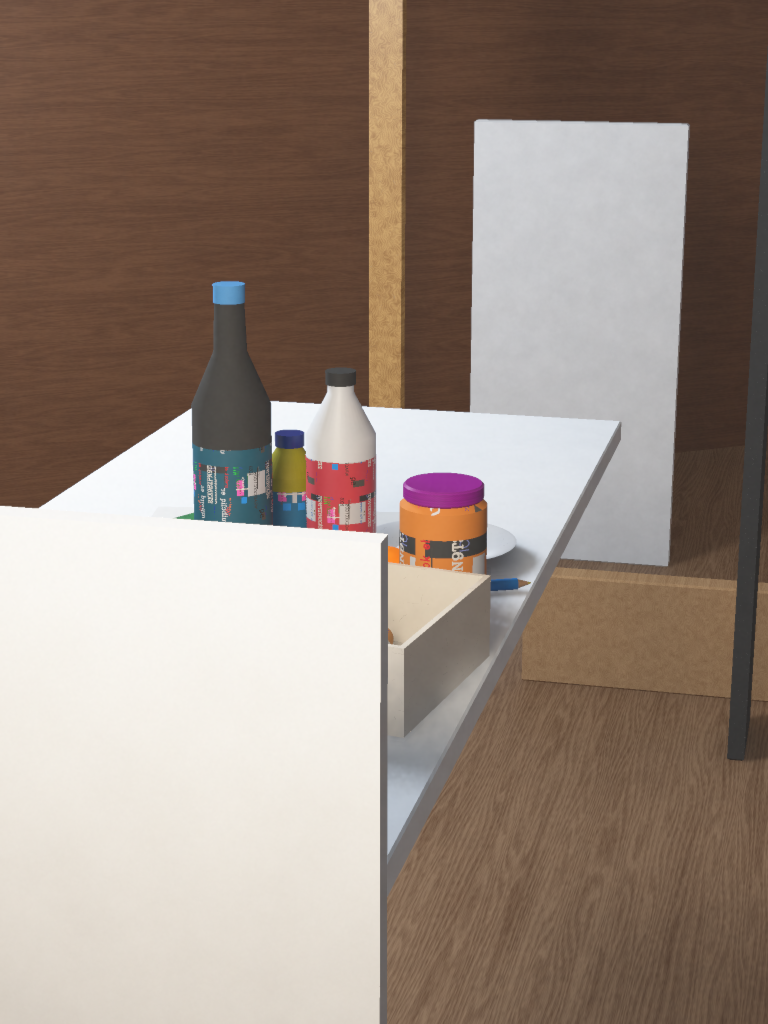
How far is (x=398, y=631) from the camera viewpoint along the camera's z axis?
1.68 m

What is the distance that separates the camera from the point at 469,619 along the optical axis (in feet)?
5.25

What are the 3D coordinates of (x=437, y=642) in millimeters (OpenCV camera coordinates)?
(44, 106, 1531)

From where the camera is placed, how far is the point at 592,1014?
101.68 inches

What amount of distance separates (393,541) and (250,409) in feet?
0.93

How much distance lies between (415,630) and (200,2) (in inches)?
132.04

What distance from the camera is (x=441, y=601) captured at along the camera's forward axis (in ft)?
5.44

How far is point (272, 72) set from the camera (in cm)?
481.2

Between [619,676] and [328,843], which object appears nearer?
[328,843]

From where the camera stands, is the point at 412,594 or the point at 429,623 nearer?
the point at 429,623

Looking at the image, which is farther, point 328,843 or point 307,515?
point 307,515

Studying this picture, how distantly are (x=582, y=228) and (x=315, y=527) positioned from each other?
2.64m

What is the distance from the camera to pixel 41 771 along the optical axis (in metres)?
1.25

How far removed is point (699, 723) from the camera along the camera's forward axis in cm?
358.1

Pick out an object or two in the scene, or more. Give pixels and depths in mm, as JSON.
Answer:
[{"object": "bottle", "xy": [341, 460], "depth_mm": 1816}]

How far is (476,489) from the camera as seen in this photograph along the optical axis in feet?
5.49

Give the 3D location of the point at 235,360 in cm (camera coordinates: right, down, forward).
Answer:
(-13.9, -14.2, 175.5)

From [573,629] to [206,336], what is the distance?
1616 mm
